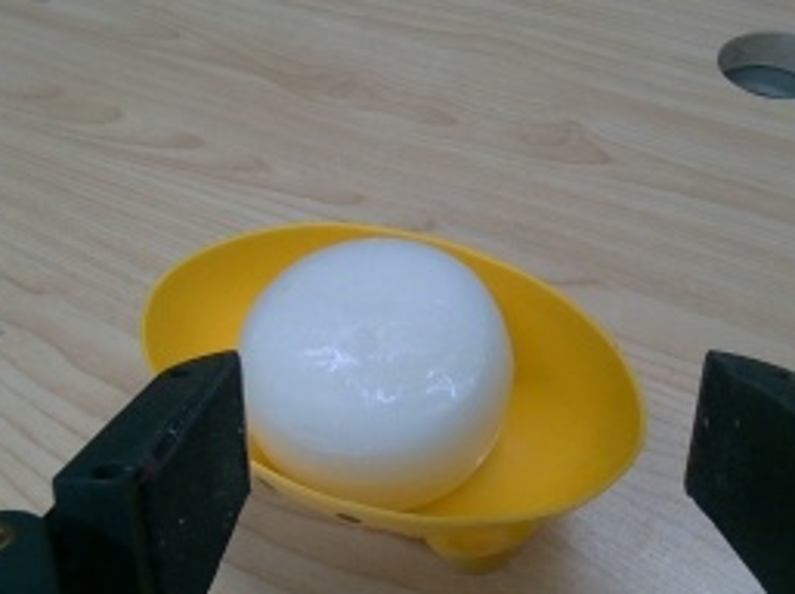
### Test: the white ball width greater than 13 cm?
a: Yes
b: No
b

### depth from camera for the yellow bowl
a: 16.5 cm
b: 9.4 cm
c: 3.0 cm
d: 5.3 cm
a

